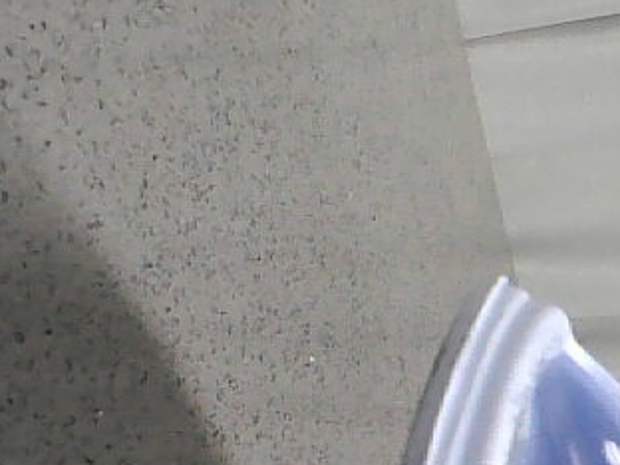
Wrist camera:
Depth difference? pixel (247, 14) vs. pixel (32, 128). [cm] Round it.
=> Roughly 10cm
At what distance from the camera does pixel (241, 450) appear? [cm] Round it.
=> Roughly 31cm
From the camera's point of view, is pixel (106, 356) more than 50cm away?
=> No
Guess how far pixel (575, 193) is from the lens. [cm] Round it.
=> Roughly 68cm
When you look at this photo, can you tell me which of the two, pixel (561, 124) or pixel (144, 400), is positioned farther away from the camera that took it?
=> Pixel (561, 124)
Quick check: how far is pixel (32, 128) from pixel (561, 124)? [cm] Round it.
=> Roughly 46cm
